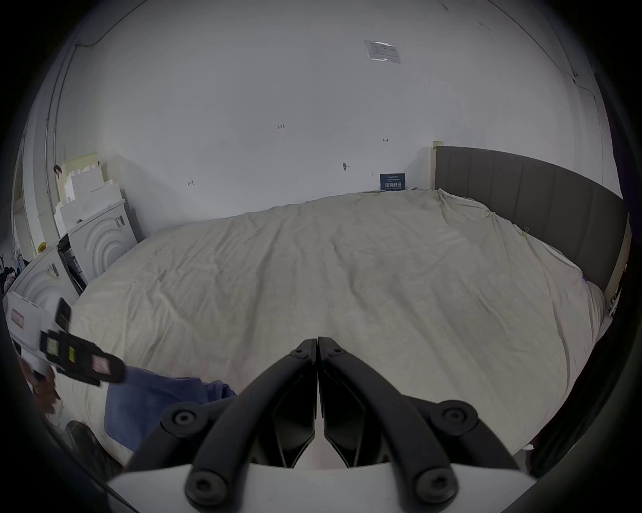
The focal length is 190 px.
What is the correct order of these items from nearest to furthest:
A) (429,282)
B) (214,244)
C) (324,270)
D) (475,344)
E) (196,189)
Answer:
(475,344) → (429,282) → (324,270) → (214,244) → (196,189)

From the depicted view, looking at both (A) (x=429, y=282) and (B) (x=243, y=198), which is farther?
(B) (x=243, y=198)

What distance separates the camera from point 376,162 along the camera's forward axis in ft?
3.446

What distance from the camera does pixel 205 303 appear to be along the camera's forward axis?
374 mm

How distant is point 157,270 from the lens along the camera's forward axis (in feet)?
1.720

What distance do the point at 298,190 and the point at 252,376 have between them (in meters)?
1.037

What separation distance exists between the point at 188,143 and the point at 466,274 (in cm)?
147.9

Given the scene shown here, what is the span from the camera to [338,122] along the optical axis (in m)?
0.916

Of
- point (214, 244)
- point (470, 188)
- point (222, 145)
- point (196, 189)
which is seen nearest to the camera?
point (214, 244)

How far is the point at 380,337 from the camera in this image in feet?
0.897

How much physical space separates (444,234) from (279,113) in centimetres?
102.6

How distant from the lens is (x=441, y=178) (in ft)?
3.056

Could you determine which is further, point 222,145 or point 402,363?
point 222,145

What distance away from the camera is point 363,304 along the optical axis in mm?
336

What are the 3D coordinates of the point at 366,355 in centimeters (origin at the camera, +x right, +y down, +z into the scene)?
(6.7, 14.5, 25.1)

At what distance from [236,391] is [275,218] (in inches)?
28.58

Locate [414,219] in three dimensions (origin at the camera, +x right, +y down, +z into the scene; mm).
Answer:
(343, -139, 637)

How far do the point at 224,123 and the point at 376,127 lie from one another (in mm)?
903

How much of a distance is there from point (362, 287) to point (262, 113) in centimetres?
107.9

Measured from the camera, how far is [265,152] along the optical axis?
96.6cm

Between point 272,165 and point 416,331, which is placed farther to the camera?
point 272,165

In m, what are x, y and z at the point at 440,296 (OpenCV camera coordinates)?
(0.233, 0.077, 0.322)

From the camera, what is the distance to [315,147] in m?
0.981
